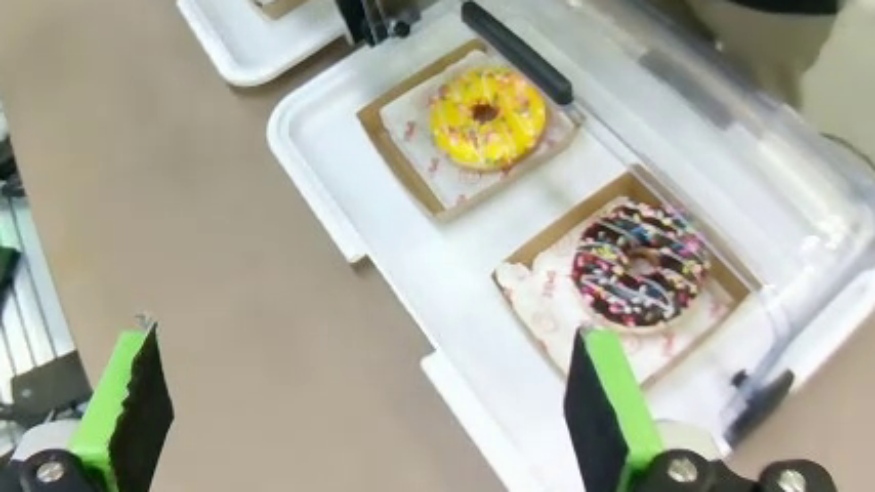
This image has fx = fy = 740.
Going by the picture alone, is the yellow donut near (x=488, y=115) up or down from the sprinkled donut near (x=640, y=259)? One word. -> Up.
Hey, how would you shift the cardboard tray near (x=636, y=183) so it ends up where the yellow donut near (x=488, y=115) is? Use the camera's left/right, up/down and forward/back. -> 3.8 inches to the left, 2.0 inches up and 2.9 inches forward.
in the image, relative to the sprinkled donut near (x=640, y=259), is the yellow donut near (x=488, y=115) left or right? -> Left.
